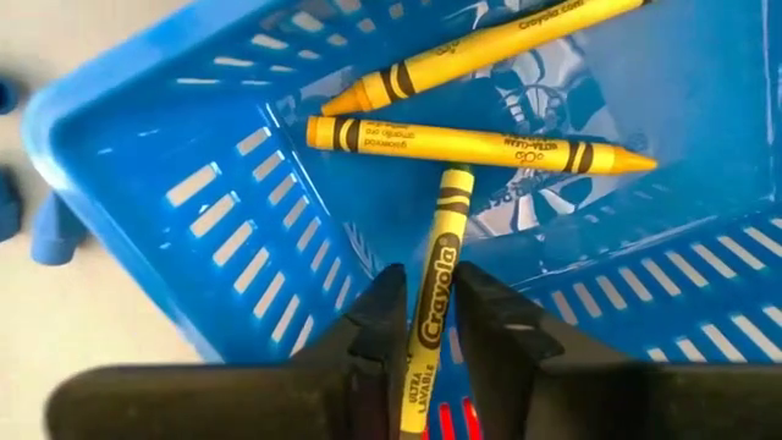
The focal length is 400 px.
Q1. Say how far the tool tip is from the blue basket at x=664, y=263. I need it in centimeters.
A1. 7.1

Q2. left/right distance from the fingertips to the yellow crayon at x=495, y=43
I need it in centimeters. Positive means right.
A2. 1.5

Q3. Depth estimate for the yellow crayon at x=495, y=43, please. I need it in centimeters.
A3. 9.3

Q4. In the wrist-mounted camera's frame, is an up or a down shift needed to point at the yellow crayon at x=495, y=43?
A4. up

